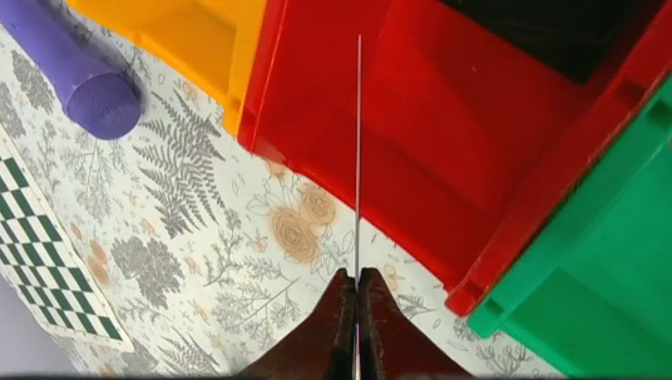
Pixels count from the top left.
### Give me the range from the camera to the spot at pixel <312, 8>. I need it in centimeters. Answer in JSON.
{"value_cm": 20.1}

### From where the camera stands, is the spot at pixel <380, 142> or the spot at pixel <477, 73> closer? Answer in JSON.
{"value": "spot at pixel <477, 73>"}

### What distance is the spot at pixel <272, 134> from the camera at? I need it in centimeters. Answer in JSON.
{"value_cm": 24.0}

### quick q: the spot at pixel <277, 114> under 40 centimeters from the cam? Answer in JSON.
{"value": true}

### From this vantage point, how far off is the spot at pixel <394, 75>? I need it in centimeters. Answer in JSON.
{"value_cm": 26.3}

